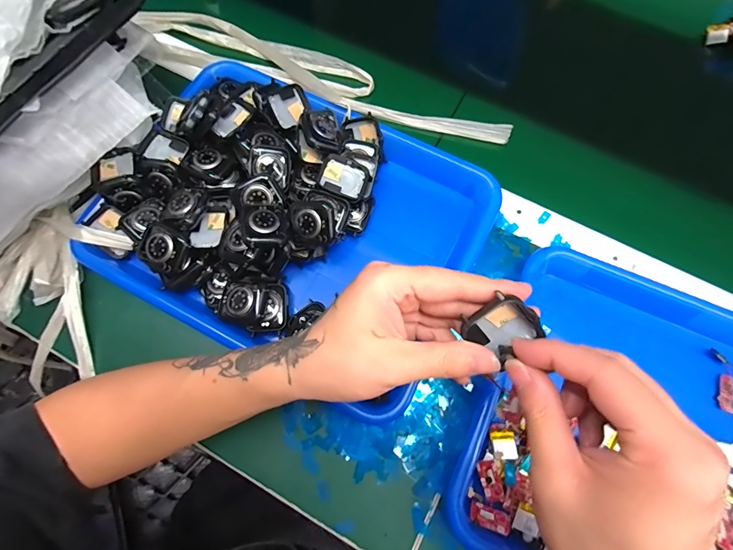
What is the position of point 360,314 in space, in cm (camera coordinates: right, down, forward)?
(-0.3, 2.2, 20.4)

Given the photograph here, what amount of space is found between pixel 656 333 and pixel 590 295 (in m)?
0.07

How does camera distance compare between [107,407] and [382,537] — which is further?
[382,537]

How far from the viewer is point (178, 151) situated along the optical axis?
36.6cm

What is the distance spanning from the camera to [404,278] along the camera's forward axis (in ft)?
0.66

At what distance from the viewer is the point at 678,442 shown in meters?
0.14

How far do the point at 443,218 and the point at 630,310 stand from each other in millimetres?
187

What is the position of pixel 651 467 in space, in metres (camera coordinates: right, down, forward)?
(0.109, 0.074, 0.144)

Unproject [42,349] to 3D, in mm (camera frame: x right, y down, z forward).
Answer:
(-288, 66, 327)

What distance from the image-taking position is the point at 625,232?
615 mm

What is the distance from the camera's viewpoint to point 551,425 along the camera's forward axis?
0.18m

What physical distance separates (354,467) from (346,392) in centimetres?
12.8

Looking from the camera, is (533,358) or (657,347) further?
(657,347)

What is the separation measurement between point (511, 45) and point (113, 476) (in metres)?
0.98

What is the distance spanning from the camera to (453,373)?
202 mm

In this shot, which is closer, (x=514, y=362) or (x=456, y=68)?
(x=514, y=362)

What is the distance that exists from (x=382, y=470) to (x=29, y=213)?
36.5cm

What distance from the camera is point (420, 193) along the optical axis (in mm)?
373

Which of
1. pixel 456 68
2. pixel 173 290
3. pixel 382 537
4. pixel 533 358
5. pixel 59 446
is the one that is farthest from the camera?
pixel 456 68

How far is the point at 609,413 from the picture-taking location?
0.520 feet

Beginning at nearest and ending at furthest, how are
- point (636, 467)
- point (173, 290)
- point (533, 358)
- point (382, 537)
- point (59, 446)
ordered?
point (636, 467) → point (533, 358) → point (59, 446) → point (382, 537) → point (173, 290)

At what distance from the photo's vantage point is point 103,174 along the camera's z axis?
34.4cm

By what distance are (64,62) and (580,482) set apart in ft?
1.38
